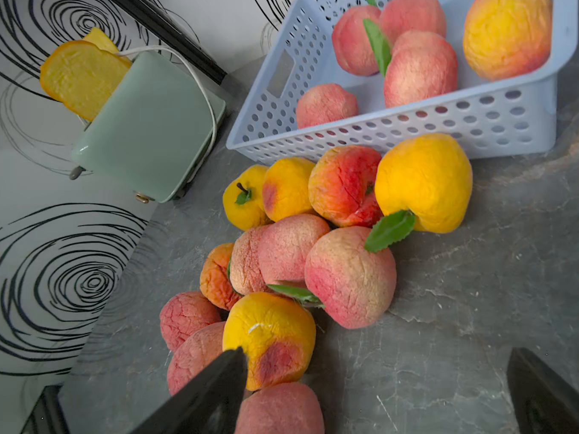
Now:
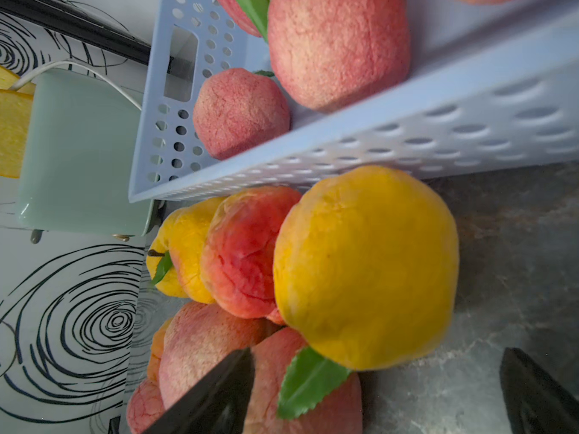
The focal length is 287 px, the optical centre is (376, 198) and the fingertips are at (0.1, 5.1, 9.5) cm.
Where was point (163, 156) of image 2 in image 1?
[255, 127]
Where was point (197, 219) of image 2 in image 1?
[296, 163]
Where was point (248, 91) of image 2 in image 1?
[344, 98]
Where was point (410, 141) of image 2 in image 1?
[467, 118]
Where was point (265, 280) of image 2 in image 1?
[359, 188]
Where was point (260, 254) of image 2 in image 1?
[360, 173]
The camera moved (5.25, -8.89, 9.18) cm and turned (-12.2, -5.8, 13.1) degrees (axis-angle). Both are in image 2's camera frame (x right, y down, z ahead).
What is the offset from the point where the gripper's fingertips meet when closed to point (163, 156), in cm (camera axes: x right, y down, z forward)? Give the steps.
Match in image 1: (255, 127)
Lens distortion: small
Without the rotation = (255, 127) rotated by (12.2, 5.8, -13.1) degrees = (261, 90)
Parallax in x = 261 - 163 = 98 px
Pixels from centre = 261 - 376 = -115 px
Depth = (focal length · move right - pixels from centre · move ahead) / parallax = (287 · 5.25 - (-115) · 9.18) / 98 = (1506.75 - (-1055.7)) / 98 = 2562.45 / 98 = 26.1 cm
Right of the camera ≈ -19.4 cm
Down from the camera ≈ -3.6 cm
From the fingertips = (right, down, depth) - fingertips = (-19.4, -3.6, 26.1) - (0.1, 5.1, 9.5) = (-19.5, -8.7, 16.6) cm
Between the fingers? no
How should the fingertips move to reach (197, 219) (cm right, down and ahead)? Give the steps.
Match in image 1: (296, 163)
Lens distortion: small
Without the rotation = (296, 163) rotated by (12.2, 5.8, -13.1) degrees = (311, 117)
Parallax in x = 311 - 197 = 114 px
Pixels from centre = 311 - 376 = -65 px
Depth = (focal length · move right - pixels from centre · move ahead) / parallax = (287 · 5.25 - (-65) · 9.18) / 114 = (1506.75 - (-596.7)) / 114 = 2103.45 / 114 = 18.5 cm
Right of the camera = (x - centre x) · depth / focal length = (197 - 376) · 18.5 / 287 = -11.5 cm
Down from the camera = (y - centre y) · depth / focal length = (219 - 198) · 18.5 / 287 = 1.4 cm
From the fingertips = (right, down, depth) - fingertips = (-11.5, 1.4, 18.5) - (0.1, 5.1, 9.5) = (-11.6, -3.7, 9.0) cm
Between the fingers? no
